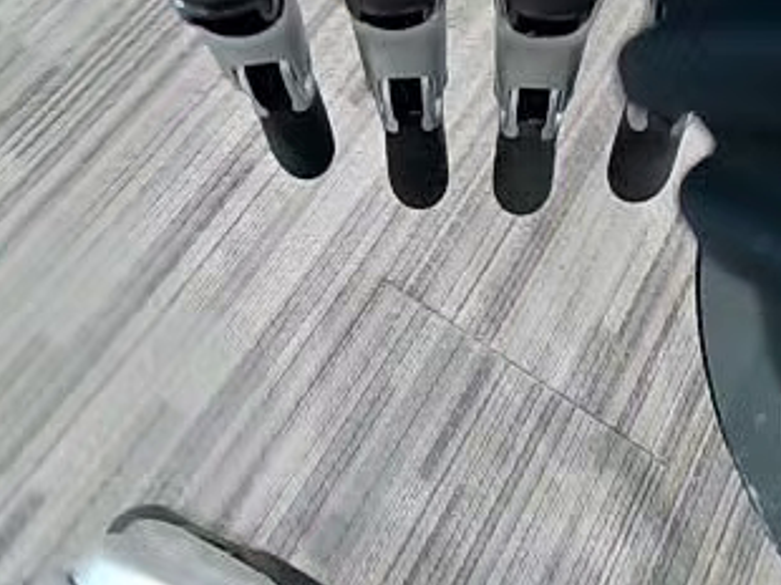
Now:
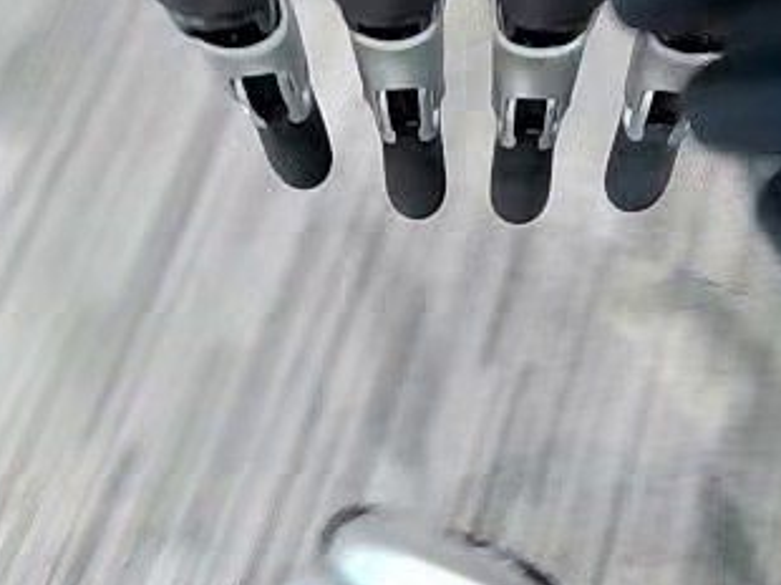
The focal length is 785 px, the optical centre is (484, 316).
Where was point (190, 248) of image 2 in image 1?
[161, 302]
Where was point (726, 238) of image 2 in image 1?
[663, 408]
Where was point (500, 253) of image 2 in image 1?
[459, 375]
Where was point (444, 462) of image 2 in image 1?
[360, 569]
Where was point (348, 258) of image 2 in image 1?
[314, 347]
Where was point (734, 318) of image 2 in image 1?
[654, 486]
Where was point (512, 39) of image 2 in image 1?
on the gripper
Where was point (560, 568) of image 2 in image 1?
out of view
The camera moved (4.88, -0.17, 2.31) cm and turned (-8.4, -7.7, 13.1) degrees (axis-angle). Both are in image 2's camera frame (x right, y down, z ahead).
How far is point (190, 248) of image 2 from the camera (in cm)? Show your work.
Match in image 1: (161, 302)
Lens distortion: small
Corrected for the turn = (161, 302) rotated by (8.4, 7.7, -13.1) degrees = (268, 249)
Disparity in x = 268 − 190 = 78 px
Pixels from centre = 268 − 484 = -216 px
Depth = (focal length × move right − pixels from centre × move ahead) ÷ disparity = (785 × 4.88 − (-216) × 2.31) ÷ 78 = (3830.8 − (-498.96)) ÷ 78 = 4329.76 ÷ 78 = 55.5 cm
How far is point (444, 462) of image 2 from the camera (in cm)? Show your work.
Match in image 1: (360, 569)
Lens distortion: small
Corrected for the turn = (360, 569) rotated by (8.4, 7.7, -13.1) degrees = (513, 455)
Disparity in x = 513 − 444 = 69 px
Pixels from centre = 513 − 484 = 29 px
Depth = (focal length × move right − pixels from centre × move ahead) ÷ disparity = (785 × 4.88 − 29 × 2.31) ÷ 69 = (3830.8 − 66.99) ÷ 69 = 3763.81 ÷ 69 = 54.5 cm
